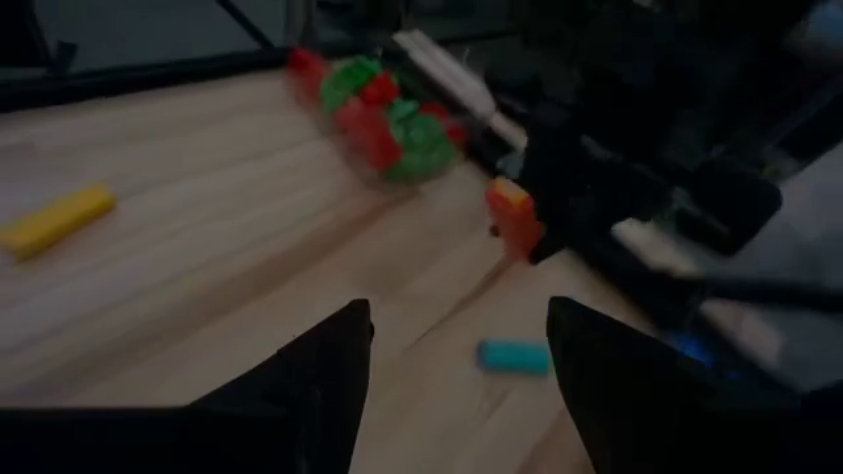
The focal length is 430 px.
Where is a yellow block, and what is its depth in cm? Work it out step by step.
Pixel: (50, 224)
Edges: (49, 206), (65, 235)
Size in the image = sqrt((65 - 49)^2 + (235 - 206)^2) = 33 px
True size ≈ 2.6 cm
Depth = focal length * true size / size in the image = 430 * 2.6 / 33 = 33.9 cm
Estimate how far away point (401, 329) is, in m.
0.389
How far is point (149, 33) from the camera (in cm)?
179.0
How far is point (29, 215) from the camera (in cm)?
32.9
